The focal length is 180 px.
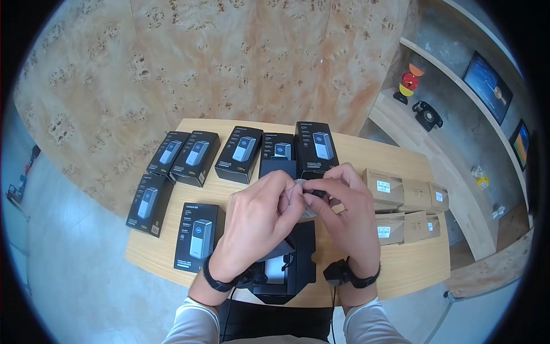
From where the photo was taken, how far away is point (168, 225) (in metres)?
0.445

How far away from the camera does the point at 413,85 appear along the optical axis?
0.769m

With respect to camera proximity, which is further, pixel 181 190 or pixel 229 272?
pixel 181 190

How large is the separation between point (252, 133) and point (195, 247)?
1.283 ft

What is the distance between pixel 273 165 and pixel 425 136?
108.7 cm

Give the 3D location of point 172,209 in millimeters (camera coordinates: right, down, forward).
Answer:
(-299, 104, 471)

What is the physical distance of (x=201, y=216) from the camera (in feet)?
1.363

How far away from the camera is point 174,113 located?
2.821ft

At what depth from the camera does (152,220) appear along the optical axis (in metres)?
0.401

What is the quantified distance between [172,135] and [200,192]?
24.8cm

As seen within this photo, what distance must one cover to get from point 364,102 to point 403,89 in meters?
0.334

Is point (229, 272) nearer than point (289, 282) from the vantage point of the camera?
Yes

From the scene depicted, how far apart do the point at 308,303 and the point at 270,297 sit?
0.093 m

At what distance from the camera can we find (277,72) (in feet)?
3.565

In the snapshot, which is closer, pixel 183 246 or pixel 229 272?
pixel 229 272

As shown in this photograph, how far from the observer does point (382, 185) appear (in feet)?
1.384

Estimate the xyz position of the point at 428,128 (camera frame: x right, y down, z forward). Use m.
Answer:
(1.008, -0.302, 0.759)

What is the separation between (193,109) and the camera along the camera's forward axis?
0.932 meters

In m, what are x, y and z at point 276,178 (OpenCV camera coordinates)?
(0.006, 0.003, 0.195)

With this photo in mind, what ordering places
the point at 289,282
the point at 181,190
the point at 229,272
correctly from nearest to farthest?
the point at 229,272 < the point at 289,282 < the point at 181,190

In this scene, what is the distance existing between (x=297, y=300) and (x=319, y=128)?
0.465 metres

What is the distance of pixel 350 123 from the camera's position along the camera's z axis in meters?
1.310

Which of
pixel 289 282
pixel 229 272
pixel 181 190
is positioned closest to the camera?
pixel 229 272
